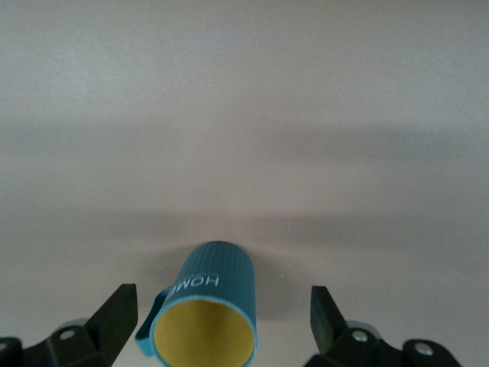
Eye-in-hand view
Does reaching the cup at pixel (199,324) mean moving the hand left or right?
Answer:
Left, that's it.
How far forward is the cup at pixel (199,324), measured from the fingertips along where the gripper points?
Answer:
Roughly 121 millimeters ahead of the tips.
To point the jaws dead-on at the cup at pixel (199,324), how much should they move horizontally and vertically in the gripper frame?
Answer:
Shift 35 millimeters to the left and 95 millimeters down.
